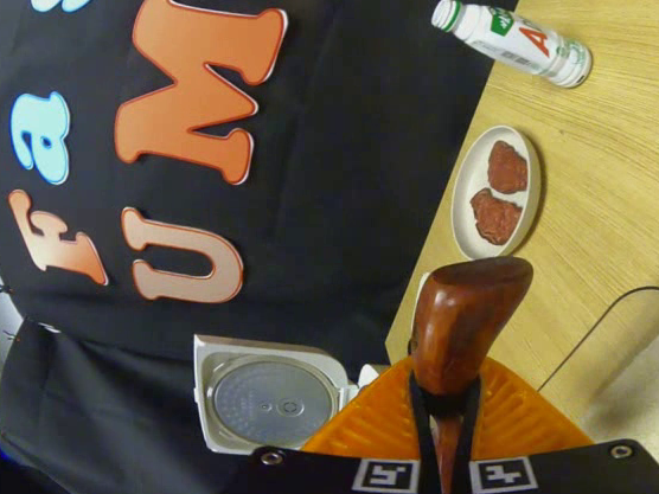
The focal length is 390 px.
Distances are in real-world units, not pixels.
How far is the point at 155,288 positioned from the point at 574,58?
1.055 meters

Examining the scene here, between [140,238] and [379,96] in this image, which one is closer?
[379,96]

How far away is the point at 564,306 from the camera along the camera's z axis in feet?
1.203

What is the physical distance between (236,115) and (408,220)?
0.455 meters

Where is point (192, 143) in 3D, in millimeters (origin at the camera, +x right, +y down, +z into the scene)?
(-287, -215, 705)

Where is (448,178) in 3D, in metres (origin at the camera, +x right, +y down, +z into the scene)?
(0.256, -0.167, 0.776)

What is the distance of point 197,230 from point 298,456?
81.8 cm

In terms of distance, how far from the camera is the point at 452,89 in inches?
25.61

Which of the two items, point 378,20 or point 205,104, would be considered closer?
point 378,20

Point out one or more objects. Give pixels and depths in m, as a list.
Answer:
- wooden spoon (455, 322): 0.089 m
- bottle (514, 42): 0.299 m
- rice cooker (268, 393): 0.512 m

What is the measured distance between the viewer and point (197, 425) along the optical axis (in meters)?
0.930

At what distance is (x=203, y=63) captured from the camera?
607 millimetres

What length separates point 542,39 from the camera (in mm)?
293

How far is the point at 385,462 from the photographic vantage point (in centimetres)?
7.4

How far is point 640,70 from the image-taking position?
0.811 feet

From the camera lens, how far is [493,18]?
28.8 centimetres

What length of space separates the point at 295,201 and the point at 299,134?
0.547 ft

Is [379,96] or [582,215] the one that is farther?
[379,96]
